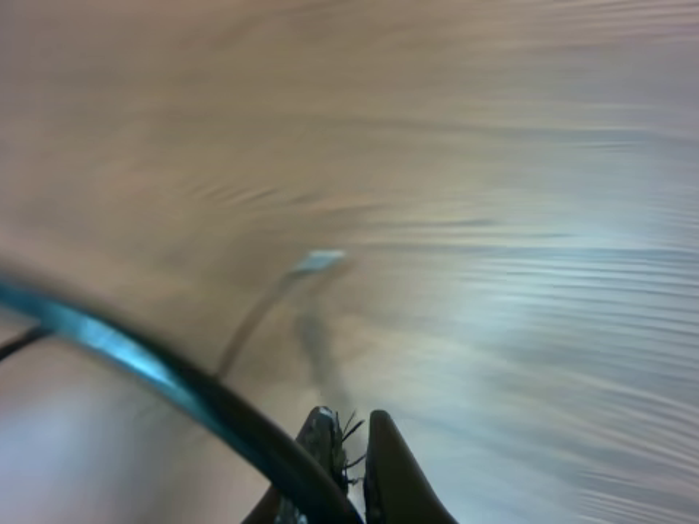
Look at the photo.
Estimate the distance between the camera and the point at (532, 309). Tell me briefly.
Maybe 42.1 centimetres.
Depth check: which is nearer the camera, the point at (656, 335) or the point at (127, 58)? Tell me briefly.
The point at (656, 335) is in front.
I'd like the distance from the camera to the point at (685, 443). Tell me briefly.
Somewhere near 36.6 centimetres.
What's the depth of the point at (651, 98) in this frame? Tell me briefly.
40.7 centimetres or so.
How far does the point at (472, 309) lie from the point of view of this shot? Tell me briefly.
Looks like 44.0 centimetres.
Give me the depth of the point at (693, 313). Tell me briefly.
Close to 37.5 centimetres.
